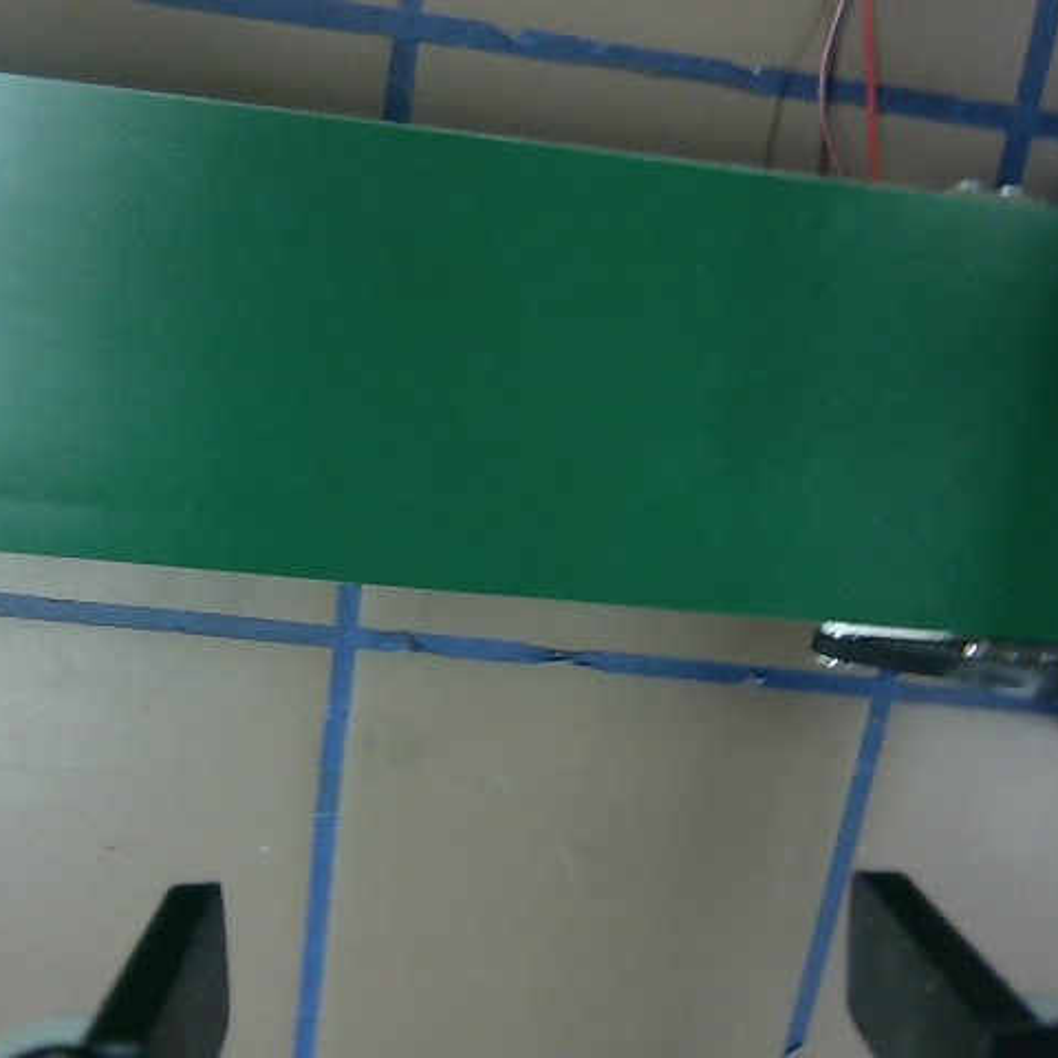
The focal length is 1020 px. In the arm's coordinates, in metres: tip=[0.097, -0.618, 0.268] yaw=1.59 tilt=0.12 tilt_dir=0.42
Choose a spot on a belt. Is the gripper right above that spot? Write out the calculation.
Belt: at (450, 351)
Where the gripper would land: (462, 583)
Gap right in the picture: about -0.002 m
Gap up in the picture: about 0.079 m
Picture right, in the arm's axes = (cos(yaw), sin(yaw)) = (cos(1.59), sin(1.59)) = (-0.019, 1.000)
Picture up, in the arm's axes = (-sin(yaw), cos(yaw)) = (-1.000, -0.019)
Move = gap right * picture right + gap up * picture up = -0.002 * (-0.019, 1.000) + 0.079 * (-1.000, -0.019) = (-0.079, -0.004) m
Target = tip + move = (0.097, -0.618) + (-0.079, -0.004) = (0.018, -0.622) m
Distance to move = sqrt((-0.079)^2 + (-0.004)^2) = 0.079 m
Lined up (within 0.02 m)? 0.079 >= 0.02, so no
